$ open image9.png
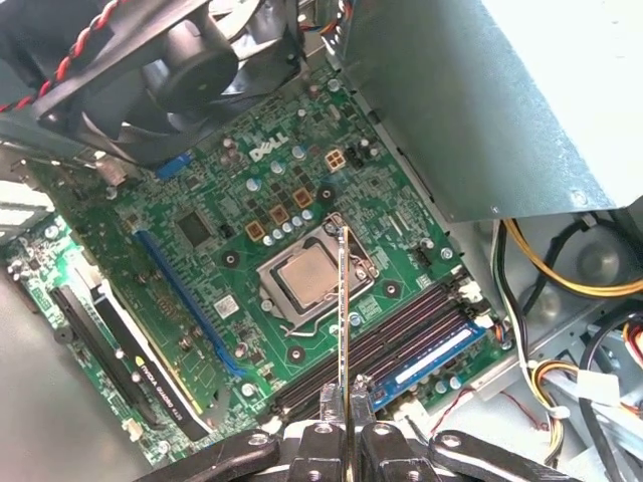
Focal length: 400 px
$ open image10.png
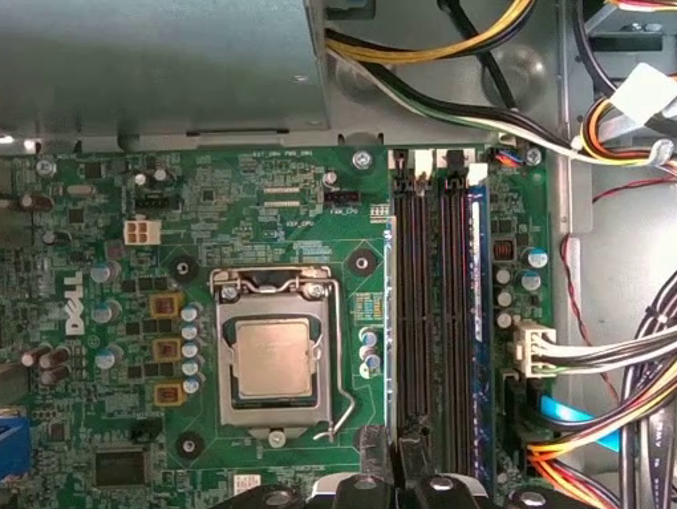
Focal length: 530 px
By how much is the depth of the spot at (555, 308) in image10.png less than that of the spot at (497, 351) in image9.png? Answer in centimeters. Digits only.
3.7
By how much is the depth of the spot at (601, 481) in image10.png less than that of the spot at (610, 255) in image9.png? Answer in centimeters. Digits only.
4.5
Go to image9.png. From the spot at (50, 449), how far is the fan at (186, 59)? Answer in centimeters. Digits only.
21.0
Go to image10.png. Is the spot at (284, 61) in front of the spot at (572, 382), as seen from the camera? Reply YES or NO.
YES
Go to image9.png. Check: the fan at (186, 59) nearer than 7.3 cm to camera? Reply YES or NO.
NO
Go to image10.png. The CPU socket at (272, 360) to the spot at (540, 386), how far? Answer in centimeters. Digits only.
10.8
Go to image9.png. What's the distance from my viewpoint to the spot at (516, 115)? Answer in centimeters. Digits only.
13.7
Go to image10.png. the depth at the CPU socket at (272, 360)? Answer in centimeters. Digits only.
21.9
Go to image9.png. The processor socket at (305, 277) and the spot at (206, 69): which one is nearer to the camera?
spot at (206, 69)
